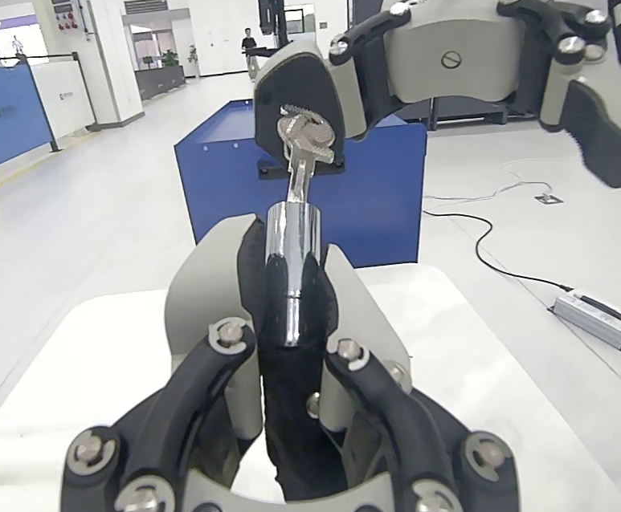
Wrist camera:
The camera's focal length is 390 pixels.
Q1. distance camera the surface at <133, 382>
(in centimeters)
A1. 44.4 cm.

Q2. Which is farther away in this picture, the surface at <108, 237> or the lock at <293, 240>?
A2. The surface at <108, 237>.

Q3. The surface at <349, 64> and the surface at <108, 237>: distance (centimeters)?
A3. 247.6 cm.

